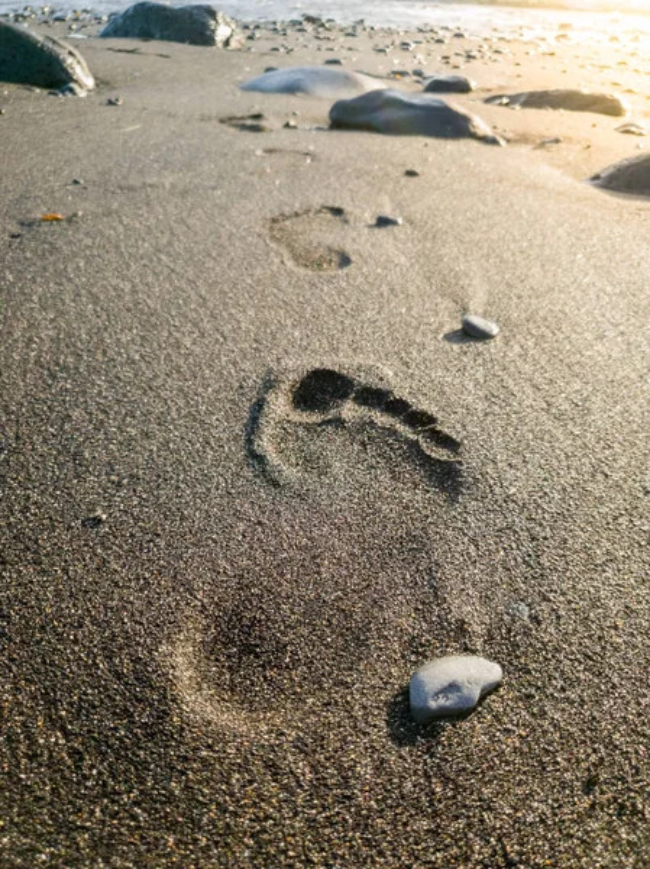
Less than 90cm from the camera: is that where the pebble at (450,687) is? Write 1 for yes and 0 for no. 1
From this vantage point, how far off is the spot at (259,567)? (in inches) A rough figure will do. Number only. 21
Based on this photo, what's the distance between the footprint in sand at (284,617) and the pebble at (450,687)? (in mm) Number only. 84
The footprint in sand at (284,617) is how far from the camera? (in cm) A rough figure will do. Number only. 51
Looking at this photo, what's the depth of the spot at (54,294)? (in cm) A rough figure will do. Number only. 71
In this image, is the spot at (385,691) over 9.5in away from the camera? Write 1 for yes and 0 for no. 1
